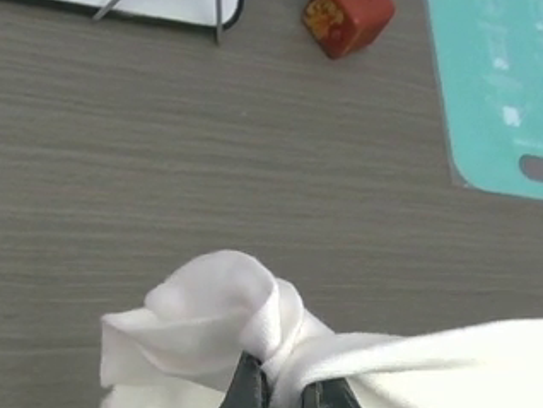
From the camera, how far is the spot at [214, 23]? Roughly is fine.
60 cm

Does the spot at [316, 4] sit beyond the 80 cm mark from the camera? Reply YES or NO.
NO

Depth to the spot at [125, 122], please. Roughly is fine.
55 cm

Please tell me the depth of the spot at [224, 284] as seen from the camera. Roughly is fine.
16 cm

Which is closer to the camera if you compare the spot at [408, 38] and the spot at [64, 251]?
the spot at [64, 251]

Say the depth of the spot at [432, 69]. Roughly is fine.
70 cm

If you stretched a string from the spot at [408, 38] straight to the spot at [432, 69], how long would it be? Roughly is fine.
4 cm

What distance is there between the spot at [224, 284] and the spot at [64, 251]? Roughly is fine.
36 cm

